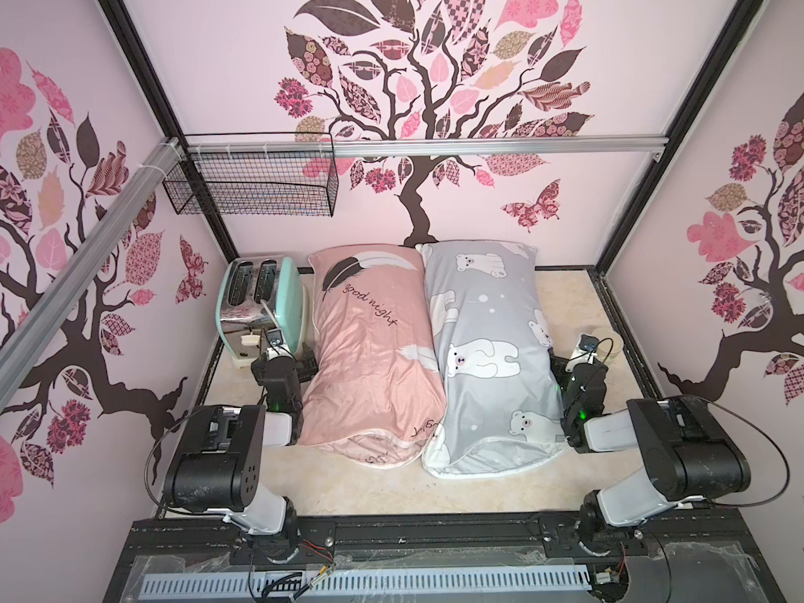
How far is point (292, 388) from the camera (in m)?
0.746
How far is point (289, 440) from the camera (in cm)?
68.1
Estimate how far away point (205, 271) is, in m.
1.080
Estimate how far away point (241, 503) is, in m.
0.453
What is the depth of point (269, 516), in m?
0.607
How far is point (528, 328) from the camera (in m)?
0.895
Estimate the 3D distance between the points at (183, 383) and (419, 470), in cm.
62.7
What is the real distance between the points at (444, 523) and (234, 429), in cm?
49.2
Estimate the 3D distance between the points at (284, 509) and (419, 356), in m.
0.394
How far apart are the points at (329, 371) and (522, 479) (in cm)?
48.6
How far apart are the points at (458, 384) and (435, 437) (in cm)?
12.3
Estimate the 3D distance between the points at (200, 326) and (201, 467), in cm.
65.4
